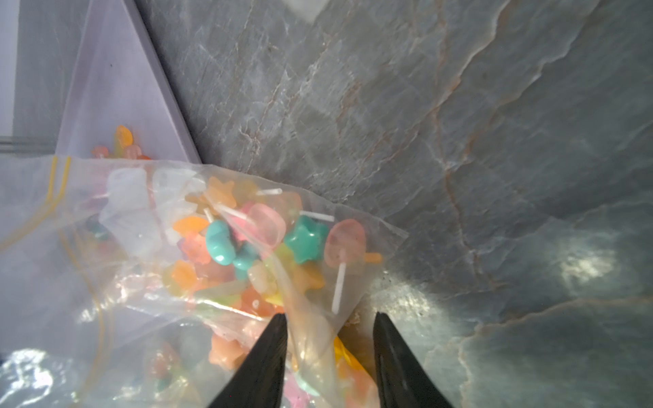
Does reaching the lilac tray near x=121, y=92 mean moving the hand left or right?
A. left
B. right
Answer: A.
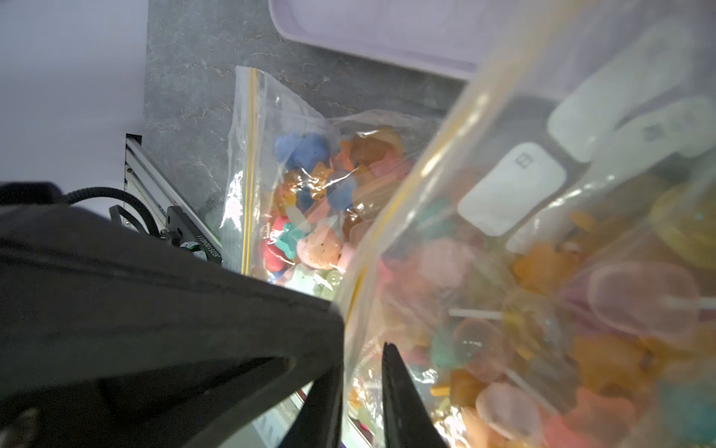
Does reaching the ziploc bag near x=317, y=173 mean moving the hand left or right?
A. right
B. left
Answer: B.
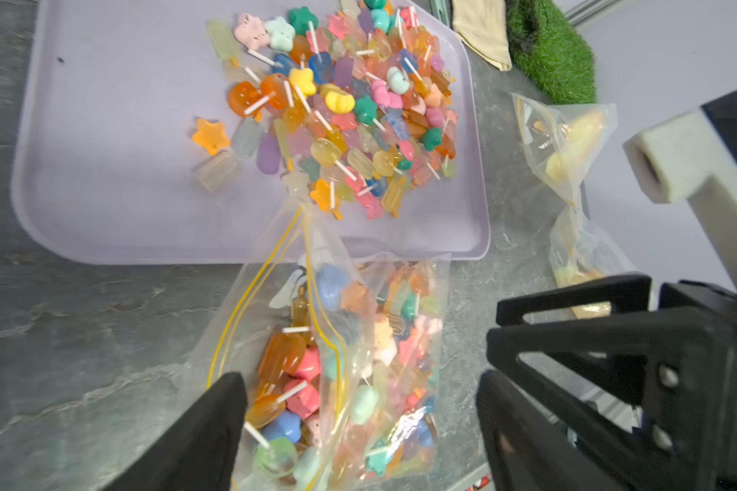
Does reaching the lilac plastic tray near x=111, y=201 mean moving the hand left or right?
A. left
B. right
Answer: A.
